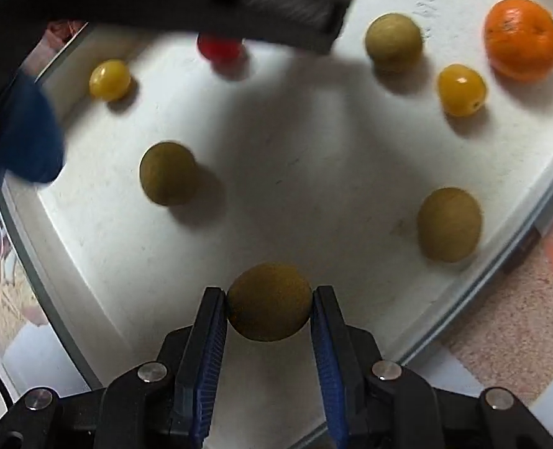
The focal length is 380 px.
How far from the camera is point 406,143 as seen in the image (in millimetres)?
151

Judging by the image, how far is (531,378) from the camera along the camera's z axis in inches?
5.02

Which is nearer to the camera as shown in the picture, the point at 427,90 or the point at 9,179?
the point at 427,90

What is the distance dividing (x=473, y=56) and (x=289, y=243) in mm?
123

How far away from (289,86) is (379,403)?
0.138 metres

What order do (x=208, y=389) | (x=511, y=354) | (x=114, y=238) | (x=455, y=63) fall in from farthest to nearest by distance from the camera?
(x=114, y=238) > (x=455, y=63) > (x=511, y=354) > (x=208, y=389)

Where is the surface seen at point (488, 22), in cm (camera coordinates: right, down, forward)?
(9.3, -8.6, 13.0)

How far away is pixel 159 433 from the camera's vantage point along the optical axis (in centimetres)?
6.6

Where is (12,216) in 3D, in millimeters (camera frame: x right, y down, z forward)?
(-132, -2, 159)

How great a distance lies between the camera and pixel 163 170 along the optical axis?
14.6 cm

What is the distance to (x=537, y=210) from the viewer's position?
10.9 centimetres

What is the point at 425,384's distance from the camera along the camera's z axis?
0.075 m

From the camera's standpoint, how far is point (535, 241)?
0.448 feet

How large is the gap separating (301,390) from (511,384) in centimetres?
9.1

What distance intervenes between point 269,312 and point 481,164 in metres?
0.108

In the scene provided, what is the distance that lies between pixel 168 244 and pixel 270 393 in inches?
3.10

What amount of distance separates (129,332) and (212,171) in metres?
0.084

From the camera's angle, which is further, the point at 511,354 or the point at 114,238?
the point at 114,238

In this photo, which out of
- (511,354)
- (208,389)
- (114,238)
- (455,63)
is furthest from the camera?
(114,238)

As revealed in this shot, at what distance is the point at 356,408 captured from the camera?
2.85 inches

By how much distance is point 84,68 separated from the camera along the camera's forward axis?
0.180 metres

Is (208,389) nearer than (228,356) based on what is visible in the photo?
Yes

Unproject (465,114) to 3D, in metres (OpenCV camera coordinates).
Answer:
(0.078, -0.044, 0.138)
